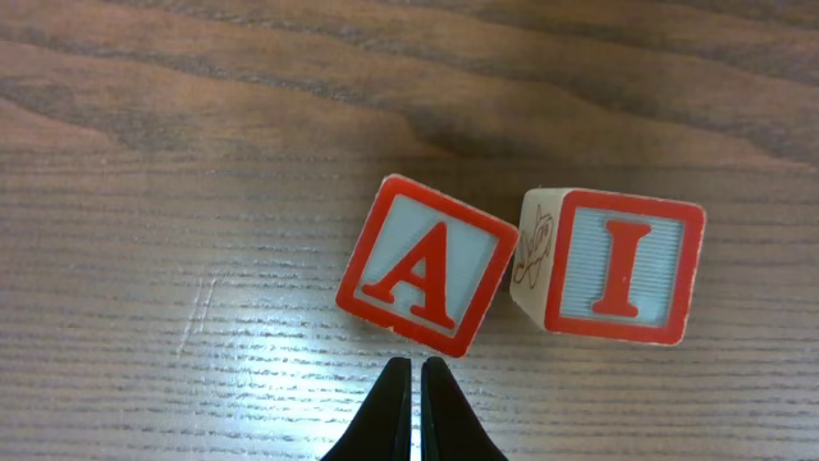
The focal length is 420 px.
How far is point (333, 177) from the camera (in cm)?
11.2
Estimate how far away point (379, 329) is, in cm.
11.6
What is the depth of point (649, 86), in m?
0.11
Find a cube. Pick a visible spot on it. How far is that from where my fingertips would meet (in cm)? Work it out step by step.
Where the fingertips would meet: pixel (408, 378), depth ~ 9.5 cm
Cube: pixel (433, 250), depth ~ 8.4 cm
Forward = object depth - fingertip depth = 8.4 - 9.5 = -1.1 cm
Right of the fingertips ~ 0.5 cm
Down from the fingertips ~ -3.0 cm
Total distance = sqrt(forward**2 + right**2 + down**2) = sqrt((-1.1)**2 + 0.5**2 + (-3.0)**2) = 3.2 cm
